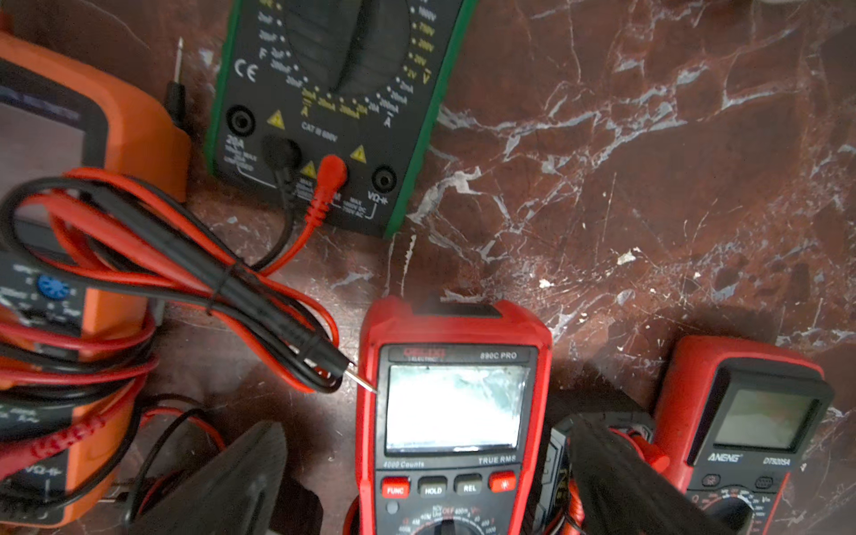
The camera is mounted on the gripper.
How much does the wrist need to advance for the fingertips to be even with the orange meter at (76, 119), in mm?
36 mm

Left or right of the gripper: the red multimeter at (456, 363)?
right

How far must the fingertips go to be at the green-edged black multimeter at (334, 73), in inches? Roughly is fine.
5 in

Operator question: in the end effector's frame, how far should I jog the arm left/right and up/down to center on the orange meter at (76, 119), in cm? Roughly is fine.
left: 10 cm, up: 8 cm

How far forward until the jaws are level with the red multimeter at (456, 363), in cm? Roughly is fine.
3 cm

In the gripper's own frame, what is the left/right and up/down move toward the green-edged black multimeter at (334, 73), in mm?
left: 33 mm, up: 97 mm

